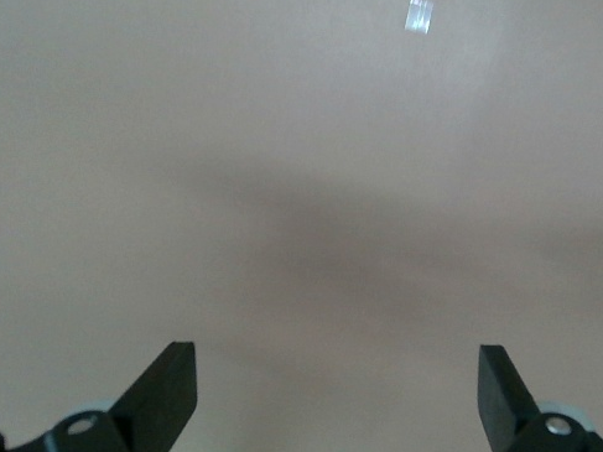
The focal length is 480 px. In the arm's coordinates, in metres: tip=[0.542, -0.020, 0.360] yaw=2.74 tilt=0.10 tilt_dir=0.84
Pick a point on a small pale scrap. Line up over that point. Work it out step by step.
Small pale scrap: pixel (419, 17)
Where the gripper would land: (370, 168)
Gap right in the picture ≈ 0.054 m
Gap up in the picture ≈ 0.158 m
Picture right, in the arm's axes = (cos(yaw), sin(yaw)) = (cos(2.74), sin(2.74)) = (-0.920, 0.391)
Picture up, in the arm's axes = (-sin(yaw), cos(yaw)) = (-0.391, -0.920)
Move = gap right × picture right + gap up × picture up = 0.054 × (-0.920, 0.391) + 0.158 × (-0.391, -0.920) = (-0.111, -0.124) m
Goal = tip + move = (0.542, -0.020) + (-0.111, -0.124) = (0.431, -0.144) m
Distance to move = √((-0.111)² + (-0.124)²) = 0.166 m
Lined up before moving (within 0.02 m)? 0.166 ≥ 0.02, so no
